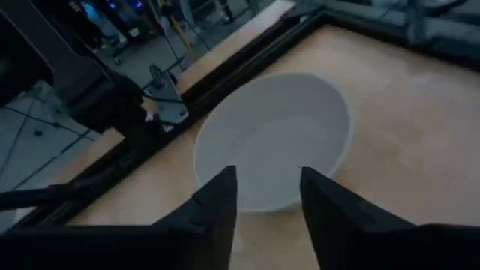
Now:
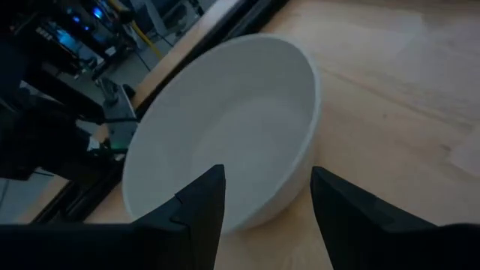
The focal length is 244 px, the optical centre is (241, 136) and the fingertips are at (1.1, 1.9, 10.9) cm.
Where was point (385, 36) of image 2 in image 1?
[379, 74]
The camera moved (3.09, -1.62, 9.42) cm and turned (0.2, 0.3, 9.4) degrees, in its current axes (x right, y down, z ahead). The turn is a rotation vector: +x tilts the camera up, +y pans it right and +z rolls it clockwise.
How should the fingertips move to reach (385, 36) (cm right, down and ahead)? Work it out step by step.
In image 1: (379, 74)
Lens distortion: small
Corrected for the turn = (379, 74) rotated by (-0.2, -0.3, -9.4) degrees = (365, 54)
Disparity in x = 365 - 385 = -20 px
Pixels from centre = 365 - 241 = 124 px
Depth = (focal length · move right - pixels from centre · move ahead) / disparity = (244 · 3.09 - 124 · 9.42) / (-20) = (753.96 - 1168.08) / (-20) = -414.12 / (-20) = 20.7 cm
Right of the camera = (x - centre x) · depth / focal length = (385 - 241) · 20.7 / 244 = 12.2 cm
Down from the camera = (y - centre y) · depth / focal length = (36 - 136) · 20.7 / 244 = -8.5 cm
Offset = (right, down, depth) - fingertips = (12.2, -8.5, 20.7) - (1.1, 1.9, 10.9) = (11.1, -10.4, 9.8) cm
Would the fingertips close on that exact spot? no
